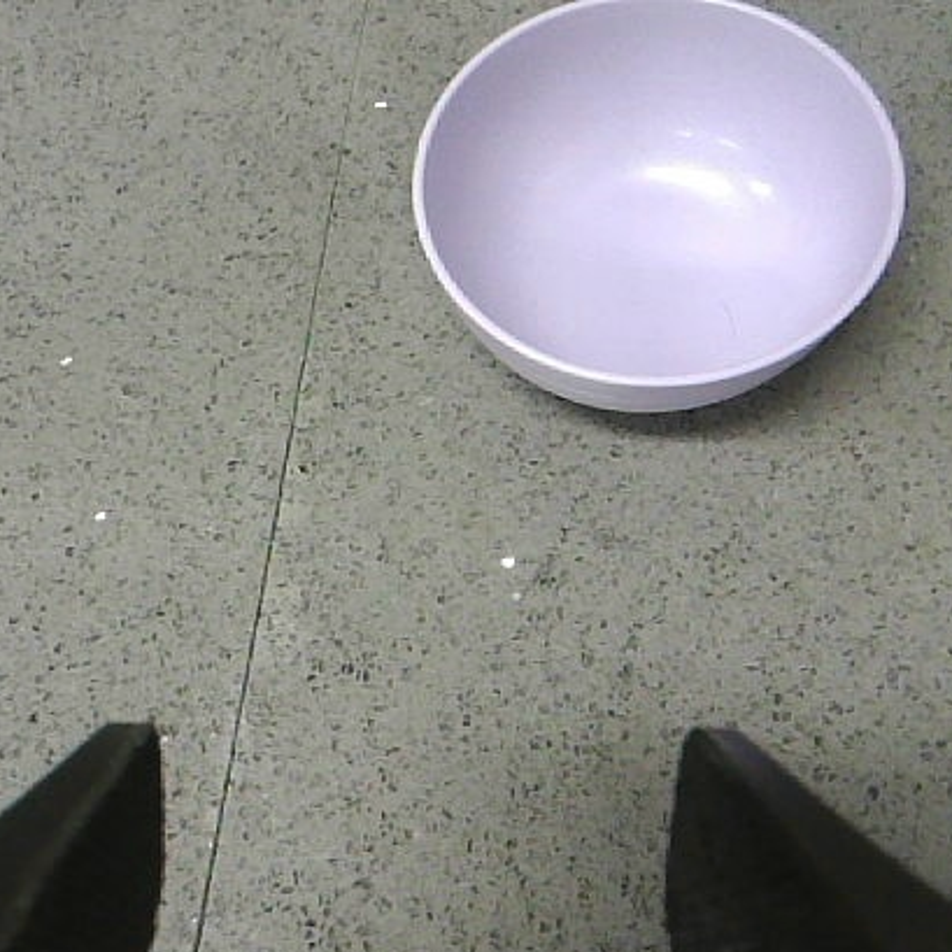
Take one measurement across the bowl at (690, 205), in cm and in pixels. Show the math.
True size ≈ 13.2 cm
Edges: (415, 205), (901, 205)
Size in the image = 901 − 415 = 486 px
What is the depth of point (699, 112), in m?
0.368
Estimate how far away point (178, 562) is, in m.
0.358
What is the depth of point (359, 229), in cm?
39.8
